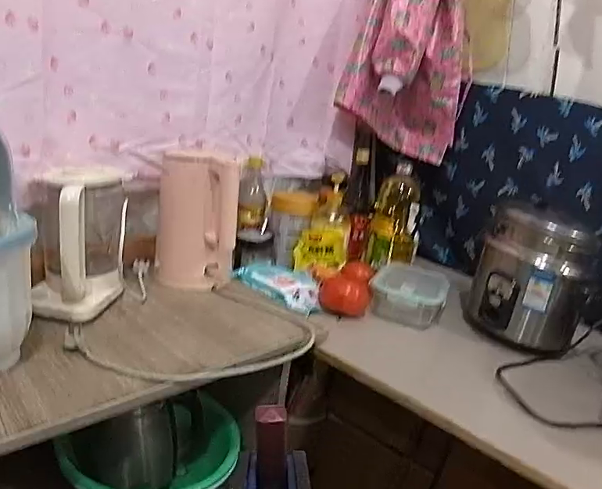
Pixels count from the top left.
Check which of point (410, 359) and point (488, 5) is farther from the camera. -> point (488, 5)
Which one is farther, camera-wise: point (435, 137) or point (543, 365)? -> point (435, 137)
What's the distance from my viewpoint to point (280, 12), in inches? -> approximately 40.5 in
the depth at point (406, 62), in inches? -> approximately 40.8 in
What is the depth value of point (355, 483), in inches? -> approximately 35.5 in
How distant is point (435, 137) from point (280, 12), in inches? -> approximately 19.2 in
